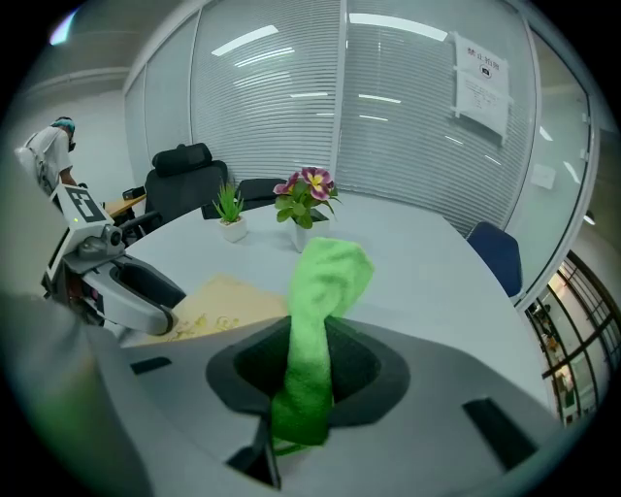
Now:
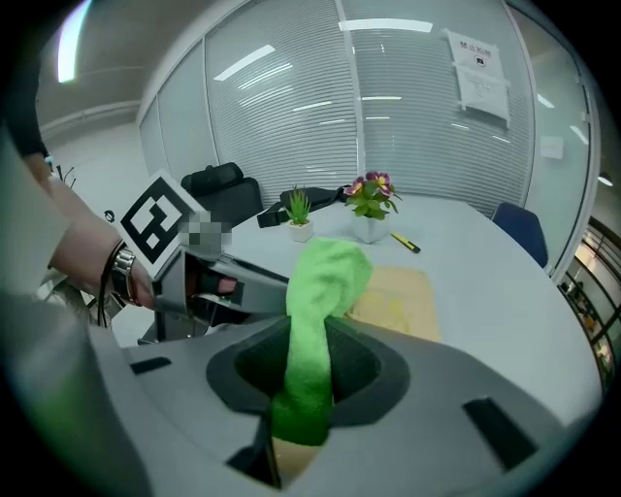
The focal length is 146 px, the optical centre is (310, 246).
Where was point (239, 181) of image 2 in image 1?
[207, 163]
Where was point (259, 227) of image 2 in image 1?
[203, 218]
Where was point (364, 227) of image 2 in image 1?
[294, 233]
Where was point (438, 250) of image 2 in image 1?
[385, 275]
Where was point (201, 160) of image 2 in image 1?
[179, 137]
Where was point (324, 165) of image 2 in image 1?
[297, 156]
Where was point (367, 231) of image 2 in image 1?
[296, 238]
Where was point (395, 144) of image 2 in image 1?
[375, 142]
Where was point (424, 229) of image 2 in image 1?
[380, 243]
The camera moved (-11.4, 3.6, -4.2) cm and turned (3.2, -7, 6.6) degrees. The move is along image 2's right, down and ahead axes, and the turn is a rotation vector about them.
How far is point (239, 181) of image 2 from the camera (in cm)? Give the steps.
Match in image 1: (207, 163)
Lens distortion: too large to triangulate
Depth by eye: about 90.0 cm
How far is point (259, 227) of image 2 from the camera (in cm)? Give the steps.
Match in image 1: (203, 218)
Lens distortion: too large to triangulate
Depth by eye: about 48.3 cm
